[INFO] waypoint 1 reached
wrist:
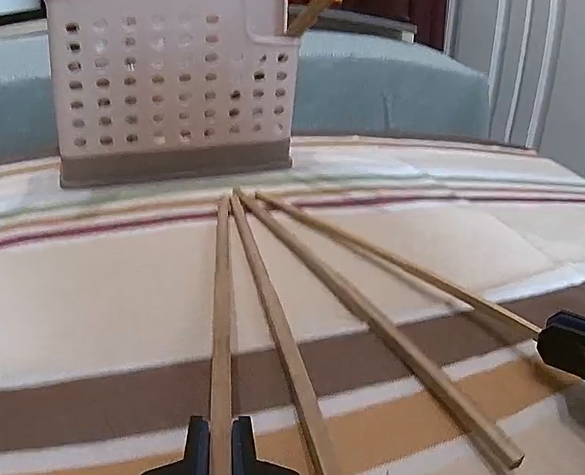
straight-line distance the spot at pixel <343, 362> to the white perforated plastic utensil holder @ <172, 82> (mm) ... 229
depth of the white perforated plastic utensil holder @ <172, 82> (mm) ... 306
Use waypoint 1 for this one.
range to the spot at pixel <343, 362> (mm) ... 179
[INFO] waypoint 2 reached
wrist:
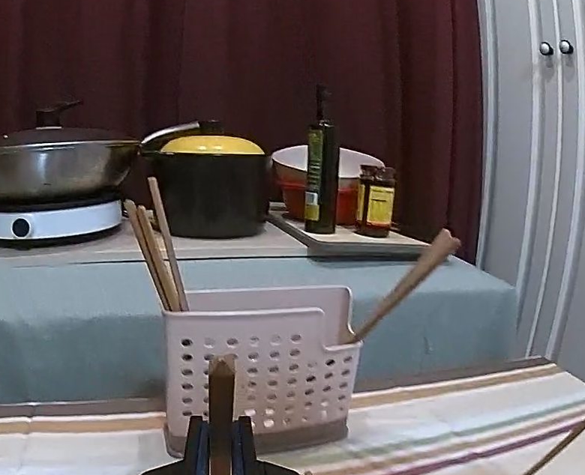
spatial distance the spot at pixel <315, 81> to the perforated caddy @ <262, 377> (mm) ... 950
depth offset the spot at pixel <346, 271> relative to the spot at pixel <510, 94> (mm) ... -414
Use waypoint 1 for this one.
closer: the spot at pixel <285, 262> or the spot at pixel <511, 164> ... spot at pixel <285, 262>
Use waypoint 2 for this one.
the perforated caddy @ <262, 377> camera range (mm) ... 391
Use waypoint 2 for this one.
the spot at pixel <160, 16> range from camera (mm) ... 1039
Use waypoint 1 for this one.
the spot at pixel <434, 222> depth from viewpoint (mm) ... 318
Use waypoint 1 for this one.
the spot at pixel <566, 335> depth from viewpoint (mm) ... 171
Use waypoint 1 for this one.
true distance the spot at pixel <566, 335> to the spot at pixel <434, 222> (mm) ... 156
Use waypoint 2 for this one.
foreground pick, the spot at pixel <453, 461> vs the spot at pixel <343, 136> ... spot at pixel <453, 461>
